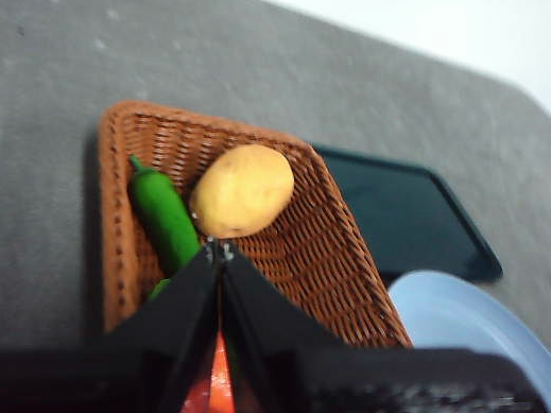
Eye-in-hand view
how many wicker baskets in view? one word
One

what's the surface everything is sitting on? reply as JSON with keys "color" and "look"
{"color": "grey", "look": "mottled"}

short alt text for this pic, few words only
Gripper over wicker basket of produce

For alignment with the green vegetable at 165,217, what lateral step should the arm take? (Unit: m) Leave out the unit. Use signs: + is right.
-0.037

